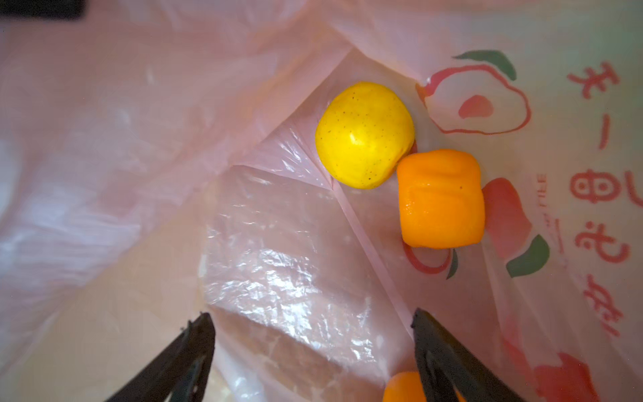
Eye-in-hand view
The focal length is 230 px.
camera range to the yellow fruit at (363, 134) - 157mm
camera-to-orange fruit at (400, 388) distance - 149mm
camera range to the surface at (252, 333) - 192mm
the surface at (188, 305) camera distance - 201mm
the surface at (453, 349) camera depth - 70mm
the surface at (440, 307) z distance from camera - 187mm
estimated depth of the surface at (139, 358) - 193mm
